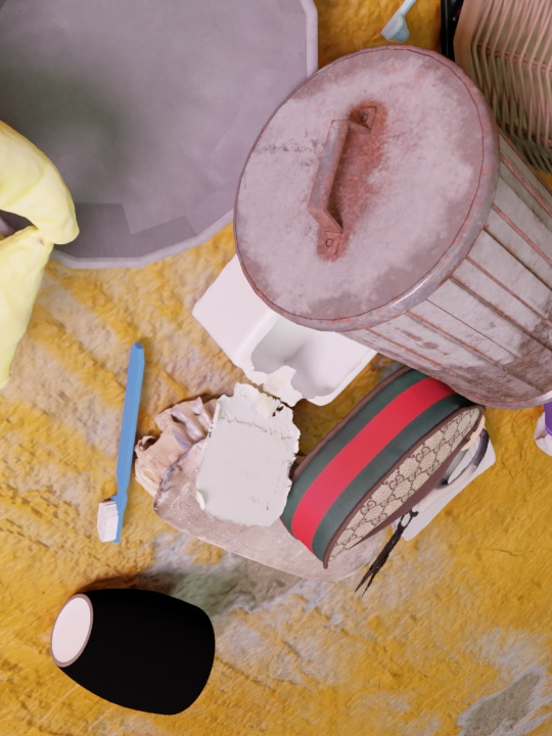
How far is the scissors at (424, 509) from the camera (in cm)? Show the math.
Edges: (491, 445), (355, 587)
True size parallel to the image plane ≈ 15.5 cm
Size in pixels = √((491 - 355)² + (587 - 445)²) = 197 px
Focal length ≈ 940 px
Depth = focal length × true size / size in pixels = 940 × 15.5 / 197 = 74.0 cm
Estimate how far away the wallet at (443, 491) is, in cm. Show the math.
Edges: (490, 442), (403, 539)
True size parallel to the image plane ≈ 11.2 cm
Size in pixels = √((490 - 403)² + (539 - 442)²) = 130 px
Depth = focal length × true size / size in pixels = 940 × 11.2 / 130 = 81.0 cm
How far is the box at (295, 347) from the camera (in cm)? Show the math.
Edges: (205, 291), (346, 387)
True size parallel to the image plane ≈ 10.5 cm
Size in pixels = √((346 - 205)² + (387 - 291)²) = 171 px
Depth = focal length × true size / size in pixels = 940 × 10.5 / 171 = 57.7 cm
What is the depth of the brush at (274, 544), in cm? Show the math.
Edges: (156, 417), (352, 573)
True size parallel to the image plane ≈ 18.4 cm
Size in pixels = √((352 - 156)² + (573 - 417)²) = 251 px
Depth = focal length × true size / size in pixels = 940 × 18.4 / 251 = 68.9 cm
